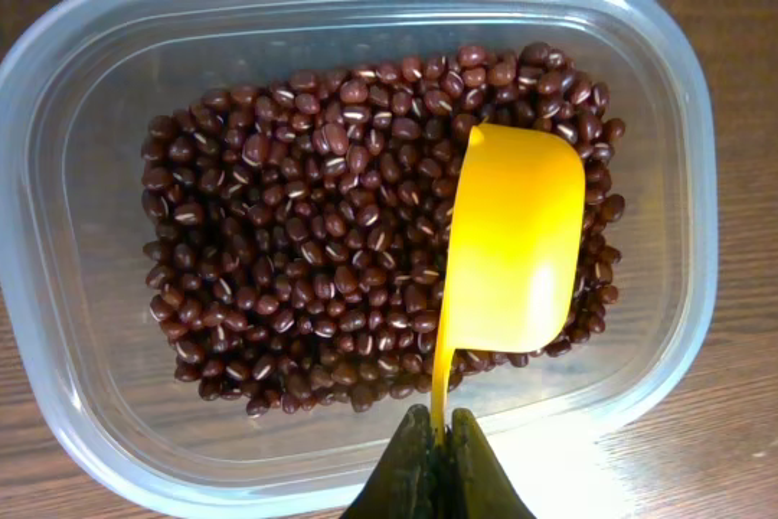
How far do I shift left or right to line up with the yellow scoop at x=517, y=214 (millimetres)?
Right: 16 mm
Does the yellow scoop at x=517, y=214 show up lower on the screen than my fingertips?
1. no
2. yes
1
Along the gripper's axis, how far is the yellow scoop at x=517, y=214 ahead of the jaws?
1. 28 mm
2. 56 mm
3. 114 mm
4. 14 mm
1
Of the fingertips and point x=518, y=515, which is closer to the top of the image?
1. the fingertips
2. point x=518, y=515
1
